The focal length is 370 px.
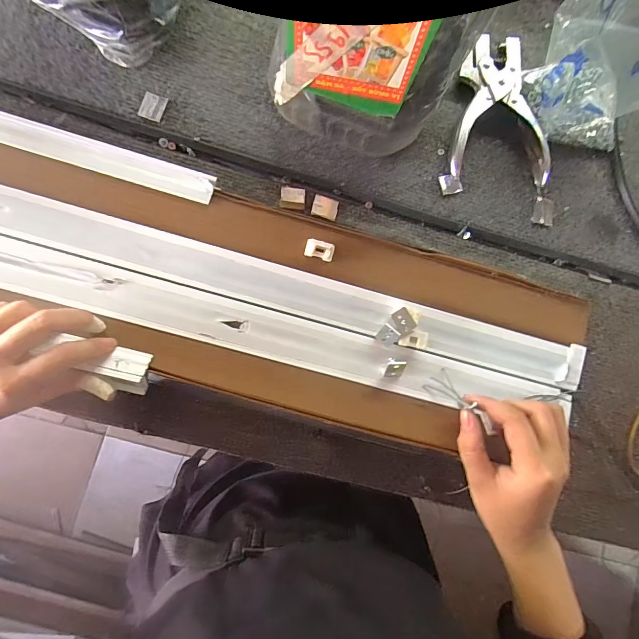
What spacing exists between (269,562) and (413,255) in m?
0.284

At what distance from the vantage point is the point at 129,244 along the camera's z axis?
12.13 inches

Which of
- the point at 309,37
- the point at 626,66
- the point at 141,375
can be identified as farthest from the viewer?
the point at 626,66

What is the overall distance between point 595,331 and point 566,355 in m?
0.061

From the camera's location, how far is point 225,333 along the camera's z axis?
1.022ft

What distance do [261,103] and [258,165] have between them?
60 mm

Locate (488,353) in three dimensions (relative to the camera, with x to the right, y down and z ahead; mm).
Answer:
(155, 31, 338)

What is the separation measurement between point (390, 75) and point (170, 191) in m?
0.195

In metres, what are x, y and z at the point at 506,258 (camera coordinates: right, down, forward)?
(0.186, -0.061, 0.367)

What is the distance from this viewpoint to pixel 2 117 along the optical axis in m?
0.302

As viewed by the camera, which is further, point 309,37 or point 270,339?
point 270,339

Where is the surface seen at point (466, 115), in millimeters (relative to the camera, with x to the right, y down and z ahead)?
(141, -196, 354)

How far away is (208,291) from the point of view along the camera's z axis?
1.035 ft

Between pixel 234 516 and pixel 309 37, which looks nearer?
pixel 309 37

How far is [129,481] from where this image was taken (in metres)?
1.293

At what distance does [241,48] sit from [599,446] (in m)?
0.520

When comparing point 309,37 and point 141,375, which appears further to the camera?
point 141,375

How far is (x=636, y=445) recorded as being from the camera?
367 mm

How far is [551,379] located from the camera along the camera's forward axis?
340 mm

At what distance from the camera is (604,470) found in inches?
14.21

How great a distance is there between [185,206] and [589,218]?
1.282 ft

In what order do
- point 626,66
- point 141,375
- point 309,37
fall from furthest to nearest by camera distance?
1. point 626,66
2. point 141,375
3. point 309,37

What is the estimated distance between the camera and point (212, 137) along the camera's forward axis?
340 mm
